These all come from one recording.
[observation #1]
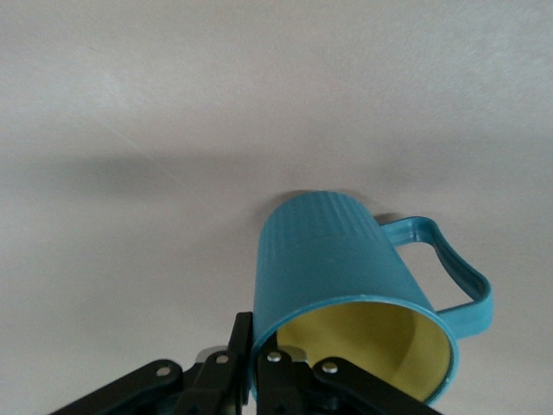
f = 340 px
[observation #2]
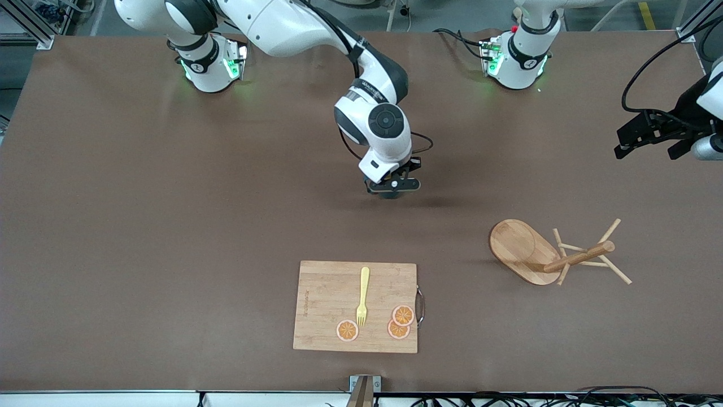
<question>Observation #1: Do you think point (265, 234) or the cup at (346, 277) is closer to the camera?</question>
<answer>the cup at (346, 277)</answer>
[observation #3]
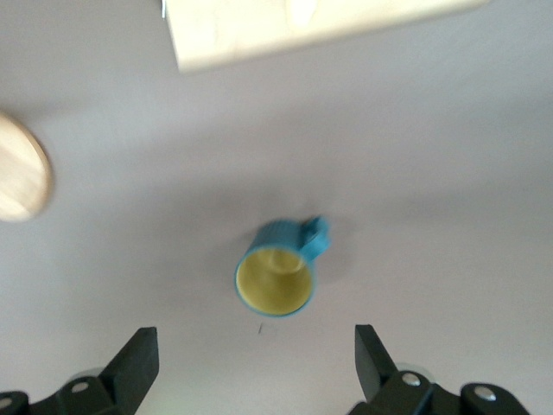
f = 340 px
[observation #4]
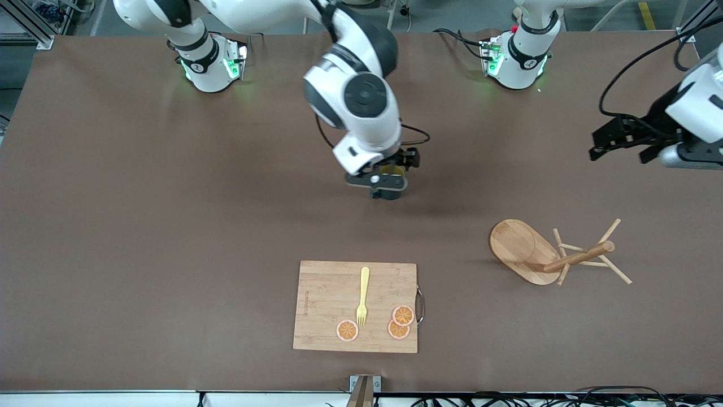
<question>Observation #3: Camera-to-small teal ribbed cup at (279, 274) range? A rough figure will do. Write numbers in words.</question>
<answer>forty centimetres</answer>
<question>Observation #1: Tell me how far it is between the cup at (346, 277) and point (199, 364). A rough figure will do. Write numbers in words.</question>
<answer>six centimetres</answer>
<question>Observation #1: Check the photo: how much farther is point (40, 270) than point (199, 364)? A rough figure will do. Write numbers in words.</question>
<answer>fourteen centimetres</answer>
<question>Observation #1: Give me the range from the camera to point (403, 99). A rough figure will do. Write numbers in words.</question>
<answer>nineteen centimetres</answer>
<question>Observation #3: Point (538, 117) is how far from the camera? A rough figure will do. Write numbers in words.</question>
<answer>thirty-five centimetres</answer>
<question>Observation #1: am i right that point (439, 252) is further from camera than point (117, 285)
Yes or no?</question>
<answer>no</answer>
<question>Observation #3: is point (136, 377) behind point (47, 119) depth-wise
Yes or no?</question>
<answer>no</answer>
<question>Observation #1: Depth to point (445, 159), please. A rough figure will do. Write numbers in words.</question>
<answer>twenty centimetres</answer>
